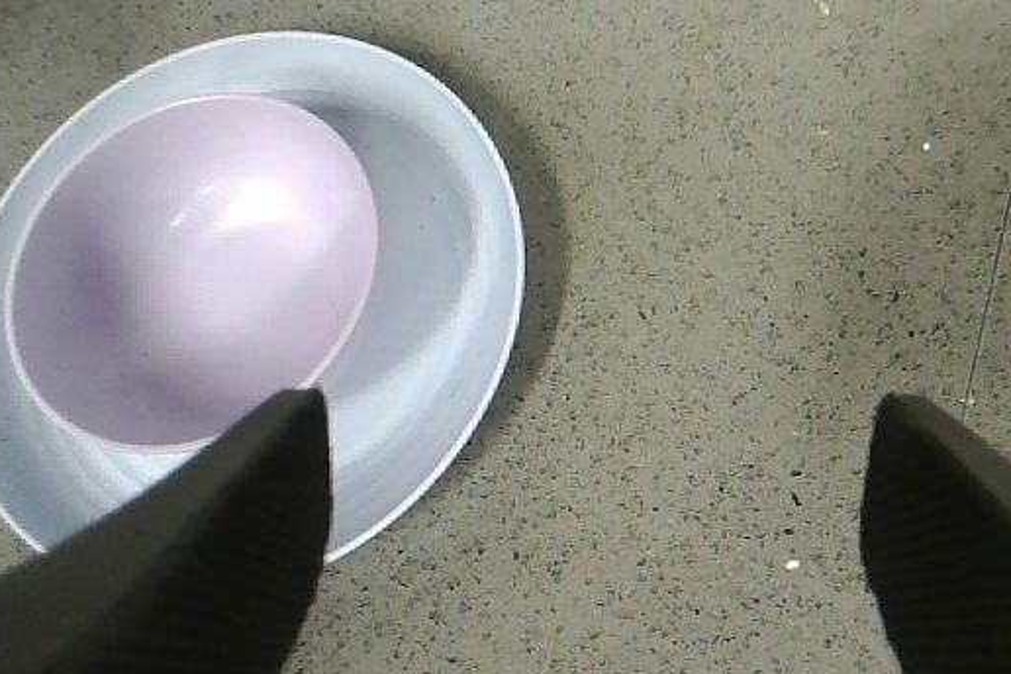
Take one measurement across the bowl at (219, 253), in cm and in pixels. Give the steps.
Real size ≈ 13.2 cm
Opposite edges: (16, 364), (364, 175)
Size in pixels = √((364 - 16)² + (364 - 175)²) = 396 px
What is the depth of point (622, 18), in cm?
43.4
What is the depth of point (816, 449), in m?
0.35
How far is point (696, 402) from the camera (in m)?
0.36
